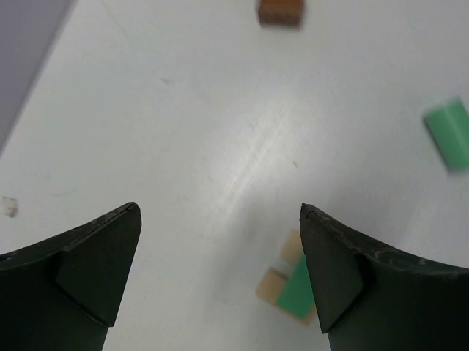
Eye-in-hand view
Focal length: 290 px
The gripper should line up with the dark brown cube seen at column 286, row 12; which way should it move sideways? right
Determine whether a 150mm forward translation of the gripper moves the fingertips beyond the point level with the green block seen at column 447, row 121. yes
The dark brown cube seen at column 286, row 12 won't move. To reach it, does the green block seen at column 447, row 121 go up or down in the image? up
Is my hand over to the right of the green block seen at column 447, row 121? no
